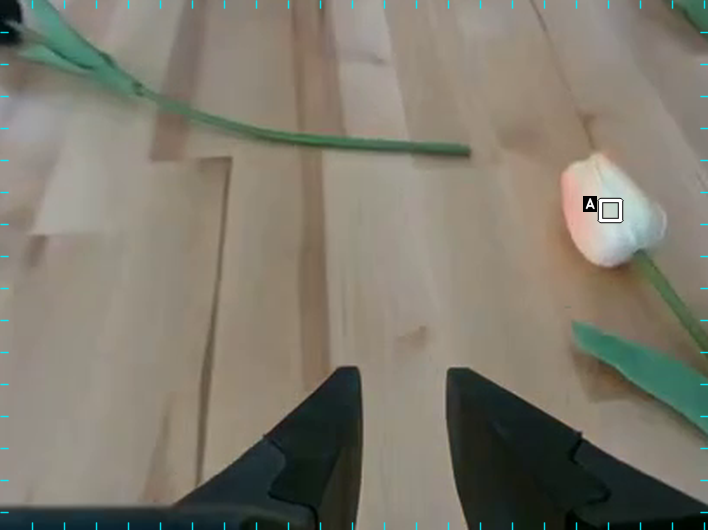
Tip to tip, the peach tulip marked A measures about 4.3 cm.
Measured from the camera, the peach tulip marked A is 21.0 cm away.
